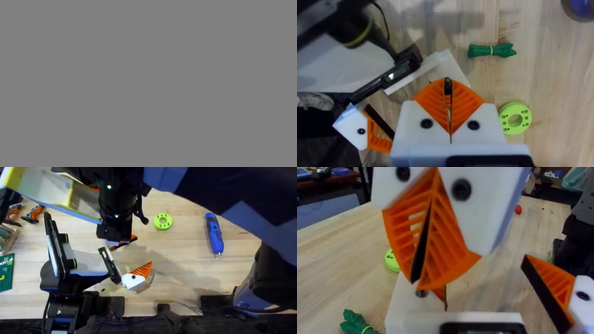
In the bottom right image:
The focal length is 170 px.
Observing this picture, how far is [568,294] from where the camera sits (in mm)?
136

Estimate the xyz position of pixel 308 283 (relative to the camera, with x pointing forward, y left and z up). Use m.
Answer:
(0.354, 0.285, -0.066)

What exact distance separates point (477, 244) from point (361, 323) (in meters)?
0.257

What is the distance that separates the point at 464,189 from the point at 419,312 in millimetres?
72

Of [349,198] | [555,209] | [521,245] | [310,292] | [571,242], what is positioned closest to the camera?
[310,292]

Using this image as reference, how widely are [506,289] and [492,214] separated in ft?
1.051

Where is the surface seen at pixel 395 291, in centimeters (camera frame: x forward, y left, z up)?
(10.6, 3.0, -2.5)

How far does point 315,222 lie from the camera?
4.365 ft

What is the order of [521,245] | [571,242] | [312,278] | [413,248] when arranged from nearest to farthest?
[413,248]
[312,278]
[571,242]
[521,245]

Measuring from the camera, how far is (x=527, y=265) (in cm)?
15.7

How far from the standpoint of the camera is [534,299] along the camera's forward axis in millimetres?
353

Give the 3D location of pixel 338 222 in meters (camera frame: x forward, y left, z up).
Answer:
(0.559, 0.351, 0.098)

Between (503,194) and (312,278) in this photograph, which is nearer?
(503,194)

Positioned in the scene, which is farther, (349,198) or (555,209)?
(349,198)

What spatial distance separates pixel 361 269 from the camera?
0.395 m

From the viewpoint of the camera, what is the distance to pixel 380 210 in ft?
2.110

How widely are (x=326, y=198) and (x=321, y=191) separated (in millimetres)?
63

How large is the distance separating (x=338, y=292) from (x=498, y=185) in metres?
0.371

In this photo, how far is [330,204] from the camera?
1.366 m

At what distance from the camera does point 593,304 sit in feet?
0.490

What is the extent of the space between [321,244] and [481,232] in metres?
0.510

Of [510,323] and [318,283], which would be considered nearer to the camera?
[510,323]

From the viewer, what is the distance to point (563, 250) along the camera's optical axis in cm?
42.2
